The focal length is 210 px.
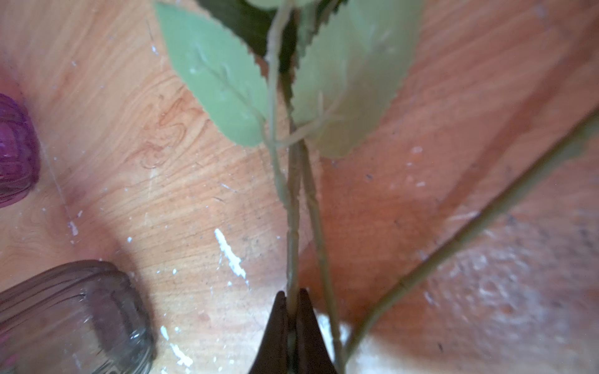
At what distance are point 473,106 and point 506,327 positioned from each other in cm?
6.8

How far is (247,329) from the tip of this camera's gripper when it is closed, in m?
0.040

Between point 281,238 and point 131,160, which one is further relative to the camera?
point 131,160

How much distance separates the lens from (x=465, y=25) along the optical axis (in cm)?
6.3

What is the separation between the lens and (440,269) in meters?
0.074

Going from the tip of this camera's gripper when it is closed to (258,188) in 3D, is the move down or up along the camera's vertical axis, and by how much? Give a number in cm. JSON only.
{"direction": "up", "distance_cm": 4.7}

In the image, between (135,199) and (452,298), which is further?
(135,199)

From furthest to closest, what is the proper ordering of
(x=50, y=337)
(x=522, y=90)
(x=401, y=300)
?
(x=50, y=337)
(x=401, y=300)
(x=522, y=90)

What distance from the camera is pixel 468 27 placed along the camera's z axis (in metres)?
0.063

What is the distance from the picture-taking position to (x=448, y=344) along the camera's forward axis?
75 millimetres

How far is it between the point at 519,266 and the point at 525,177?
0.086 feet

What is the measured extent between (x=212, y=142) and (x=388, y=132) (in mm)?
83

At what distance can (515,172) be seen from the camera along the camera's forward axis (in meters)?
0.063

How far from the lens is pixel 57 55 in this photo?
0.527 feet

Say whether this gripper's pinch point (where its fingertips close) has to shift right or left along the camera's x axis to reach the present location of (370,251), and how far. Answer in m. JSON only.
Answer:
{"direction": "right", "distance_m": 0.032}

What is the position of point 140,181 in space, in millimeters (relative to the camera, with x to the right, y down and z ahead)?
(-100, 1, 138)

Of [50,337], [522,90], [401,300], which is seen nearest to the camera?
[522,90]

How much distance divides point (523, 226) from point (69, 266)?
0.813ft

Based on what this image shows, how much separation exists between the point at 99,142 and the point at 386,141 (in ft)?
0.623

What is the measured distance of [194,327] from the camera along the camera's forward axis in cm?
13.4

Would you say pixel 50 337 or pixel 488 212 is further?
pixel 50 337

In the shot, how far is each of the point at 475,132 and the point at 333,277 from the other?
0.071 meters

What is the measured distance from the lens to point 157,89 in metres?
0.121

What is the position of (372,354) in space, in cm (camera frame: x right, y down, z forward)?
(3.4, 6.8, 8.8)

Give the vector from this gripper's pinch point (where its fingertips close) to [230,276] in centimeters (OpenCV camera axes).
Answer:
(-3.3, -0.1, 2.1)

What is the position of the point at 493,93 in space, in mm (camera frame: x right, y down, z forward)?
(60, -24, 63)

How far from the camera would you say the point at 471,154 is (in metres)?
0.066
